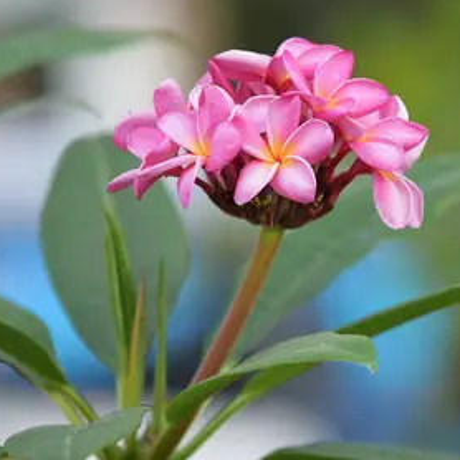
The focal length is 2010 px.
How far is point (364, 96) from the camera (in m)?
0.922
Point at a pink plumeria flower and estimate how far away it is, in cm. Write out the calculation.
Pixel: (196, 143)
Edges: (144, 191), (227, 96)
Size in pixels = sqrt((227 - 144)^2 + (191 - 96)^2) = 126 px
Physical size ≈ 5.7 cm
Depth = focal length * physical size / size in pixels = 2010 * 5.7 / 126 = 90.9 cm
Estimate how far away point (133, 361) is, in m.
0.991
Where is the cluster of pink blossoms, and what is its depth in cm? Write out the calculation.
Pixel: (277, 138)
Edges: (115, 131), (422, 144)
Size in pixels = sqrt((422 - 115)^2 + (144 - 131)^2) = 307 px
Physical size ≈ 14.1 cm
Depth = focal length * physical size / size in pixels = 2010 * 14.1 / 307 = 92.3 cm
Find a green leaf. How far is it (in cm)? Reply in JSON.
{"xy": [444, 301], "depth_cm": 91.6}
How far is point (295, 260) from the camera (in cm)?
110.9
